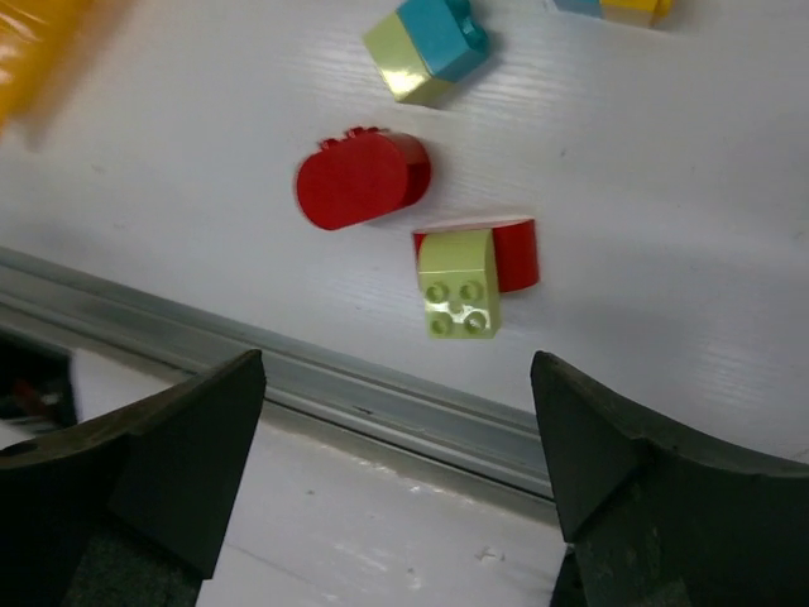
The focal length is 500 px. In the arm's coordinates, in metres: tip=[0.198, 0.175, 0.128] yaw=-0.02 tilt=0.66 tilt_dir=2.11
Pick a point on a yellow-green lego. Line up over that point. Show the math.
Yellow-green lego: at (456, 259)
Spot straight below the gripper: (472, 291)
Error right in the image ≈ -0.009 m
Error up in the image ≈ 0.013 m
Image right, in the arm's axes = (cos(yaw), sin(yaw)) = (cos(-0.02), sin(-0.02)) = (1.000, -0.020)
Image up, in the arm's axes = (-sin(yaw), cos(yaw)) = (0.020, 1.000)
Move = error right × image right + error up × image up = -0.009 × (1.000, -0.020) + 0.013 × (0.020, 1.000) = (-0.009, 0.013) m
Target = tip + move = (0.198, 0.175) + (-0.009, 0.013) = (0.189, 0.188) m
Length of the move = √((-0.009)² + 0.013²) = 0.016 m
Already lined up (within 0.02 m)? 0.016 < 0.02, so yes
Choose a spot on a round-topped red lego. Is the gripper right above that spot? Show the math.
Round-topped red lego: at (372, 173)
Spot straight below the gripper: (472, 291)
Error right in the image ≈ -0.053 m
Error up in the image ≈ 0.048 m
Image right, in the arm's axes = (cos(yaw), sin(yaw)) = (cos(-0.02), sin(-0.02)) = (1.000, -0.020)
Image up, in the arm's axes = (-sin(yaw), cos(yaw)) = (0.020, 1.000)
Move = error right × image right + error up × image up = -0.053 × (1.000, -0.020) + 0.048 × (0.020, 1.000) = (-0.052, 0.049) m
Target = tip + move = (0.198, 0.175) + (-0.052, 0.049) = (0.146, 0.224) m
Length of the move = √((-0.052)² + 0.049²) = 0.071 m
Lined up (within 0.02 m)? 0.071 ≥ 0.02, so no
